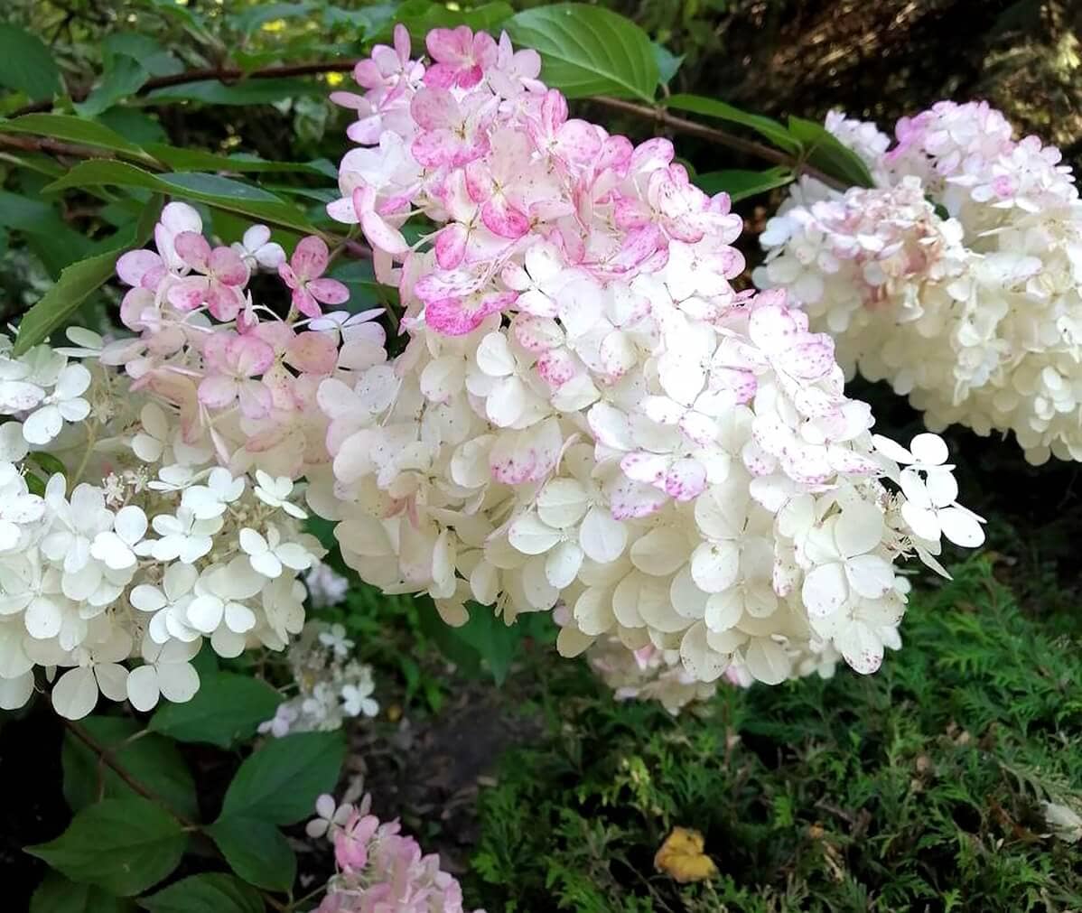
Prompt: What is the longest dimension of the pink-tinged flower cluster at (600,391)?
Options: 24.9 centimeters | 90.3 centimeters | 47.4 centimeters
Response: 24.9 centimeters

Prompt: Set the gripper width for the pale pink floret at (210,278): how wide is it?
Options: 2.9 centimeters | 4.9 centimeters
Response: 2.9 centimeters

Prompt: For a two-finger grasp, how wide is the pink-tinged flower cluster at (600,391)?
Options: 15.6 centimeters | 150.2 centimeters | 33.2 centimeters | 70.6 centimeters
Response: 15.6 centimeters

